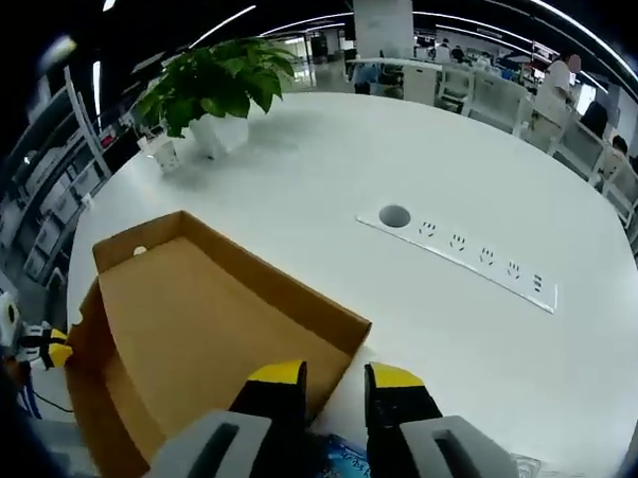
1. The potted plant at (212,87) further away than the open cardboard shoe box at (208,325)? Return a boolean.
True
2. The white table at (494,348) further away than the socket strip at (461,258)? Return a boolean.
False
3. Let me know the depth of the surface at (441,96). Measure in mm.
~2064 millimeters
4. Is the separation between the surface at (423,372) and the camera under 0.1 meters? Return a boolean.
False
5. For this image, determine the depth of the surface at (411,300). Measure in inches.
~8.0 inches
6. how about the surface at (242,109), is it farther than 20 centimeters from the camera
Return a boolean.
True
